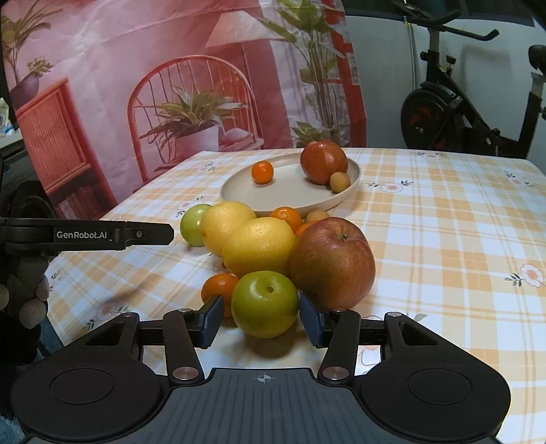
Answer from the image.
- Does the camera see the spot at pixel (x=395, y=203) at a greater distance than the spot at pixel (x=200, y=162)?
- No
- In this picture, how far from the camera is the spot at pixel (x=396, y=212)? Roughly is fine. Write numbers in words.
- Ten inches
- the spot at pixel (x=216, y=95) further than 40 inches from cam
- No
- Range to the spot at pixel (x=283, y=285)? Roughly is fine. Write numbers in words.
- Six inches
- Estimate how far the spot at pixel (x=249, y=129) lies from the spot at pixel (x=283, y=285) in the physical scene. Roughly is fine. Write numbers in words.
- Thirty inches
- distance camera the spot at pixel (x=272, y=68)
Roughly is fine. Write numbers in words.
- Twenty-nine inches
